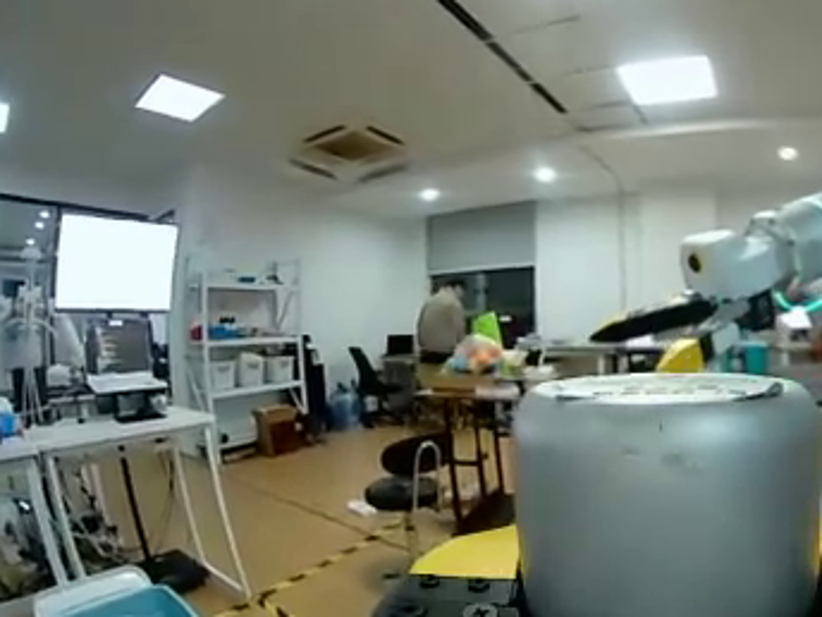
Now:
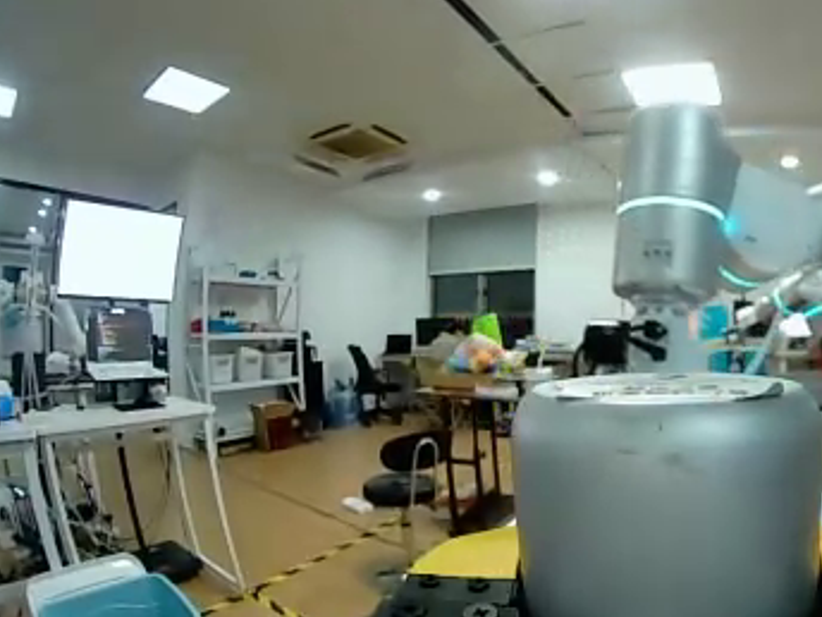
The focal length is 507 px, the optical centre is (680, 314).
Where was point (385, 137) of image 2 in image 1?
[381, 138]
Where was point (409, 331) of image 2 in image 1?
[410, 331]
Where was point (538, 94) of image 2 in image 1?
[533, 91]
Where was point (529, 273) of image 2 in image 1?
[528, 270]
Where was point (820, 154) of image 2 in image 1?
[818, 145]
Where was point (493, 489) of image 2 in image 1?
[496, 488]
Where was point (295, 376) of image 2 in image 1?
[296, 380]
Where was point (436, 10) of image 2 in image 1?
[426, 9]
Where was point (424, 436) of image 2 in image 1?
[425, 439]
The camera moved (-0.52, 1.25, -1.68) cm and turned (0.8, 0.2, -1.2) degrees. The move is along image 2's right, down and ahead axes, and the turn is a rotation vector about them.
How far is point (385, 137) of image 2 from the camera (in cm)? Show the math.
Same point in image 1: (381, 138)
Lens distortion: too large to triangulate
Depth ≈ 341.4 cm
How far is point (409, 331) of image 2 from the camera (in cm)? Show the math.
Same point in image 1: (410, 331)
Lens distortion: too large to triangulate
Depth ≈ 539.9 cm
